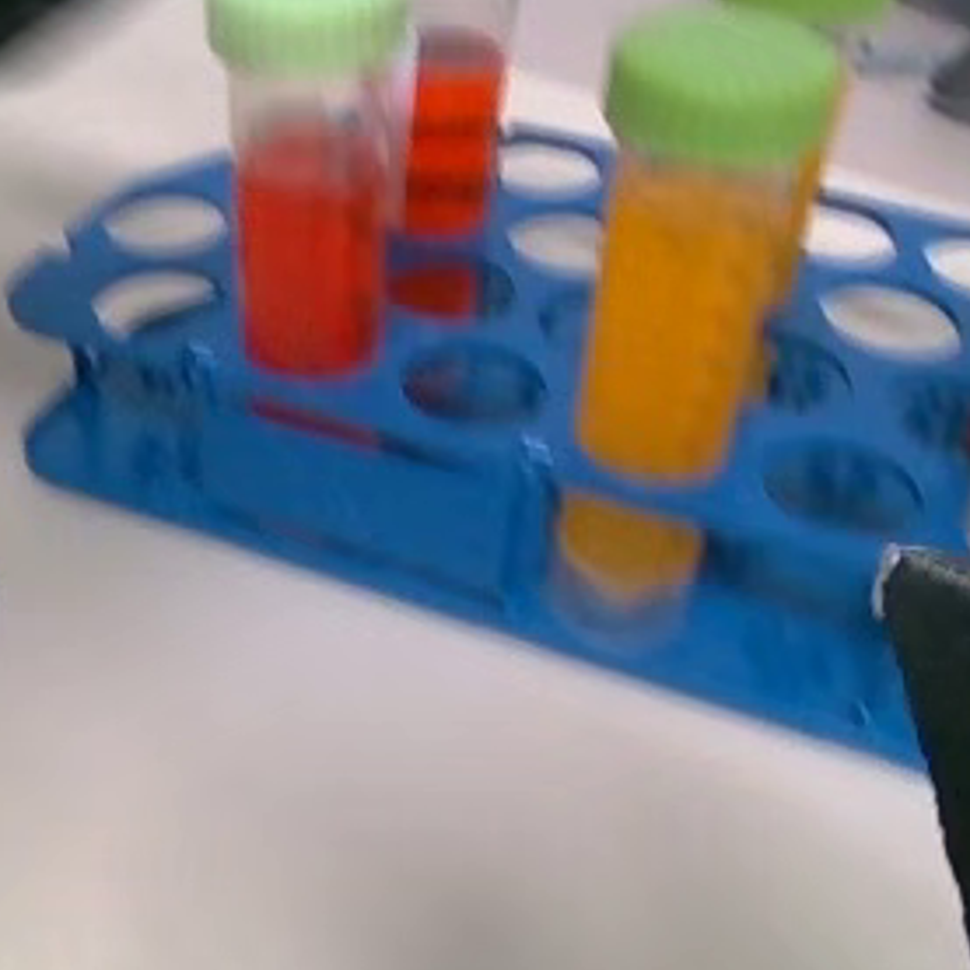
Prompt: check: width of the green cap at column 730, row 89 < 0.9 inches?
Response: No

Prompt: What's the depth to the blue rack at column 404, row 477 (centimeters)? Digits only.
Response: 26.5

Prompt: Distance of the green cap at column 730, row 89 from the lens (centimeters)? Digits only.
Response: 20.7

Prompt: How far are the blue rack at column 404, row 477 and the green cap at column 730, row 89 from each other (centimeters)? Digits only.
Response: 9.2

